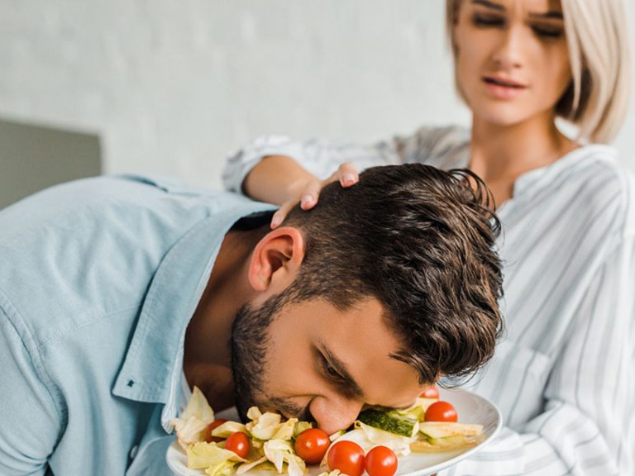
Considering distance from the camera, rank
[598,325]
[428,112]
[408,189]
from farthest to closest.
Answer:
[428,112], [598,325], [408,189]

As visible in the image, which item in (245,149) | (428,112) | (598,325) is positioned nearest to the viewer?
(598,325)

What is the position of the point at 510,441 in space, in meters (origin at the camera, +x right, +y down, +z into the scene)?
(0.28, 0.30, 1.12)

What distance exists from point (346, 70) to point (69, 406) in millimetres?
2170

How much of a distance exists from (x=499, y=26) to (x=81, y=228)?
2.88 feet

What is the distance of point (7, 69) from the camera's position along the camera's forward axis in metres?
3.55

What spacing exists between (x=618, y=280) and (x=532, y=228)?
7.6 inches

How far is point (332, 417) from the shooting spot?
945 mm

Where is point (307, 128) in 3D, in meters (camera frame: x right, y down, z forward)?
(-0.04, -0.42, 3.00)

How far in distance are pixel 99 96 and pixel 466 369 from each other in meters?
2.77

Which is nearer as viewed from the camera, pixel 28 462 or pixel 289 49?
pixel 28 462

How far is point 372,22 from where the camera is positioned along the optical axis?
114 inches

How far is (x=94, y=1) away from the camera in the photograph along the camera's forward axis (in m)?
3.36

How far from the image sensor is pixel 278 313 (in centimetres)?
96

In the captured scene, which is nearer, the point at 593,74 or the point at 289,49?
the point at 593,74

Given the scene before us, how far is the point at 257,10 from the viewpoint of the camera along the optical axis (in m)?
3.09

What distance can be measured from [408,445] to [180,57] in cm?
257

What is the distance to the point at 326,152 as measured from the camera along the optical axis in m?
1.66

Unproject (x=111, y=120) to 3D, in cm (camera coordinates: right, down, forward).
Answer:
(-88, -50, 335)

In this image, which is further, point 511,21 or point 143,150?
point 143,150

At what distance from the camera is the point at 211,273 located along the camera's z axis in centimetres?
112

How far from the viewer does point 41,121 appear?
3480mm

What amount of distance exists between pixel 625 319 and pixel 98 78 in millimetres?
2677
